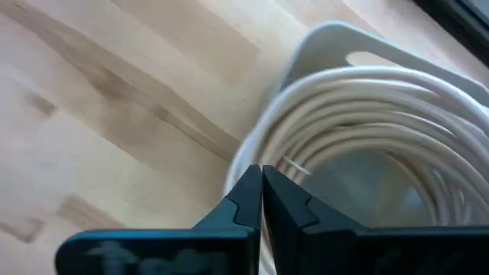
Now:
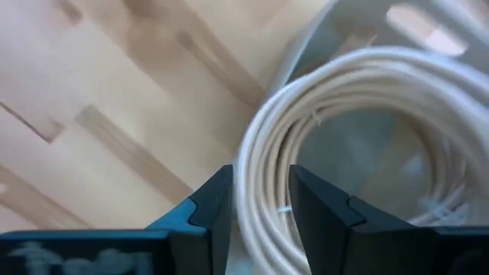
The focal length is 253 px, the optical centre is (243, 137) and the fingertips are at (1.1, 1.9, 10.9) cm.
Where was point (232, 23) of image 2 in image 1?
[203, 87]
